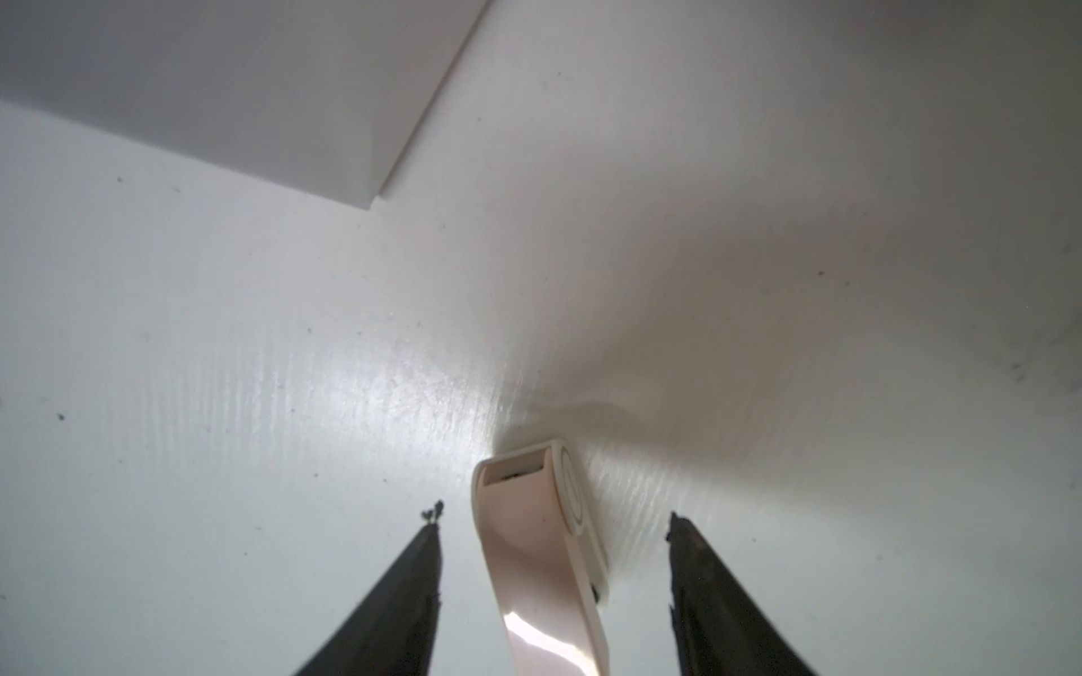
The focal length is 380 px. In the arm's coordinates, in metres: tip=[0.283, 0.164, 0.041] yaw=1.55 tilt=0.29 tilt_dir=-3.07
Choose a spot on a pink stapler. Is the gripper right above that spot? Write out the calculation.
Pink stapler: at (527, 526)
Going straight down, the gripper lands at: (552, 533)
Error right in the image ≈ -0.006 m
Error up in the image ≈ 0.001 m
Image right, in the arm's axes = (cos(yaw), sin(yaw)) = (cos(1.55), sin(1.55)) = (0.021, 1.000)
Image up, in the arm's axes = (-sin(yaw), cos(yaw)) = (-1.000, 0.021)
Move = error right × image right + error up × image up = -0.006 × (0.021, 1.000) + 0.001 × (-1.000, 0.021) = (-0.001, -0.006) m
Target = tip + move = (0.283, 0.164) + (-0.001, -0.006) = (0.282, 0.158) m
Distance to move = √((-0.001)² + (-0.006)²) = 0.006 m
Lined up (within 0.02 m)? 0.006 < 0.02, so yes
